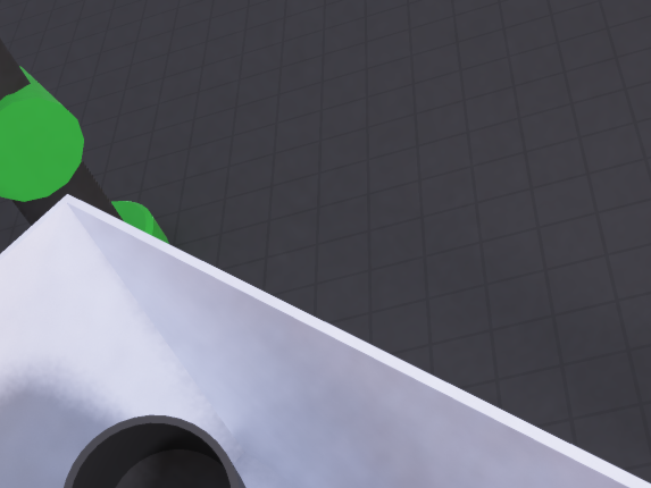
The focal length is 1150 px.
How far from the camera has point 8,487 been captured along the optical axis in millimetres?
593

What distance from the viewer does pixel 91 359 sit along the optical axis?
1.985ft

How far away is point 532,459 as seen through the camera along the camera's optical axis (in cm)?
38.6

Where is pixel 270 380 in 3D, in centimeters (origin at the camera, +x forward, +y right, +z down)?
(54.4, -2.6, 6.4)

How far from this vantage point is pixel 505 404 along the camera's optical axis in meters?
0.66

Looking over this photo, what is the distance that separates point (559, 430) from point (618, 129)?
0.25 metres

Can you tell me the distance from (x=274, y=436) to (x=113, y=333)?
0.10m

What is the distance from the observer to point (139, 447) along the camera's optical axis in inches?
19.01

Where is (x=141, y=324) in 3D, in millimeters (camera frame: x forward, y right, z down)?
(621, -98, 43)

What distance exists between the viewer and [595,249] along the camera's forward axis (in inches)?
28.31

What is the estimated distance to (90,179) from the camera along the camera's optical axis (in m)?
0.82

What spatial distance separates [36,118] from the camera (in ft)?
2.45

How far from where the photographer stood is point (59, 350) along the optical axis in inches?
23.21

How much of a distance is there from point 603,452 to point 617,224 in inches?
6.73

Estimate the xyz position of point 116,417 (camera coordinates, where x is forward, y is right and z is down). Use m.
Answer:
(0.628, -0.112, 0.093)
